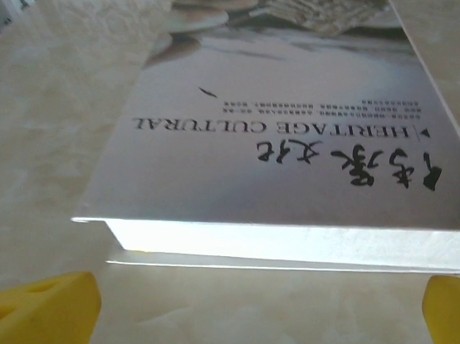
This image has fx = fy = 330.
1. how far is the hand from the grey book at 288,119 at the finger tips
I need it in centimetres. Roughly is fine. Don't use digits.
nine centimetres
